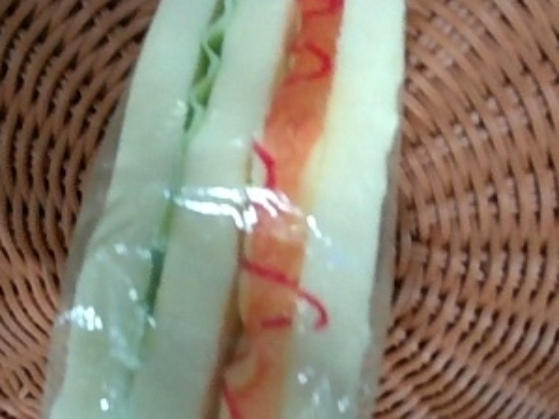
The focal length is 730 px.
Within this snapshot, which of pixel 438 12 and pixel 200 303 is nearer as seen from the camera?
pixel 200 303

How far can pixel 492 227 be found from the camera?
188mm

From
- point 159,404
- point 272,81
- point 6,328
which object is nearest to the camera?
point 159,404

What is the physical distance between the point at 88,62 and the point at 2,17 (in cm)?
2.4

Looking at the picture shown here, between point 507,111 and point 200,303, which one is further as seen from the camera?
point 507,111

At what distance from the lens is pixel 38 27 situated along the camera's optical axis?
18.5 cm

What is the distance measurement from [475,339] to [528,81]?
0.235 ft

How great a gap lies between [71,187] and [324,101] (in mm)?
95

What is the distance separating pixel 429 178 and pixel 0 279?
12.9 cm

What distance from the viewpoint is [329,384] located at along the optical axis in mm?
117

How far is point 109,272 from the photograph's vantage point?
0.416 ft

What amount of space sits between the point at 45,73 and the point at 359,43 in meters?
0.092

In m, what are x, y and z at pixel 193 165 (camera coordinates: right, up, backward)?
(-0.016, 0.008, -0.132)

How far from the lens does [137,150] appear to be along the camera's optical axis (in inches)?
5.36

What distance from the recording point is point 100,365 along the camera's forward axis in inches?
4.73

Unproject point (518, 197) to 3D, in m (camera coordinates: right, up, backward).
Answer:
(0.060, 0.003, -0.183)

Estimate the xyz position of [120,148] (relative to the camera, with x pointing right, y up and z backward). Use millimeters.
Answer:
(-30, 11, -137)

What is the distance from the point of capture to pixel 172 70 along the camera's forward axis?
0.143 m

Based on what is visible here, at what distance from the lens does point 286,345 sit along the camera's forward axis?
11.9 cm

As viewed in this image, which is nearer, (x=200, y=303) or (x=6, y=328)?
(x=200, y=303)

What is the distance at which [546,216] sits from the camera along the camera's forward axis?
0.184 meters

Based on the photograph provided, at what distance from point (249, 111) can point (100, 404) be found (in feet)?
0.191

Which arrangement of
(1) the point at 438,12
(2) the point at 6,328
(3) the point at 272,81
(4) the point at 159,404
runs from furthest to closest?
(2) the point at 6,328
(1) the point at 438,12
(3) the point at 272,81
(4) the point at 159,404
